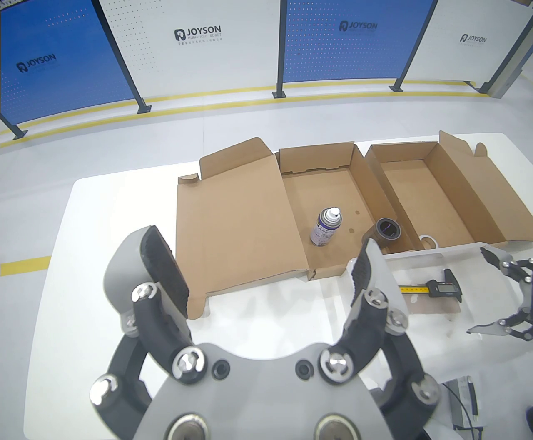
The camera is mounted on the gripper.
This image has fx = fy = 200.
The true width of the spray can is 4.2 cm.
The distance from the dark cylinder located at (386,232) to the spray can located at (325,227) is 14.3 cm.
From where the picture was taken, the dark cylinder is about 41.1 cm away.
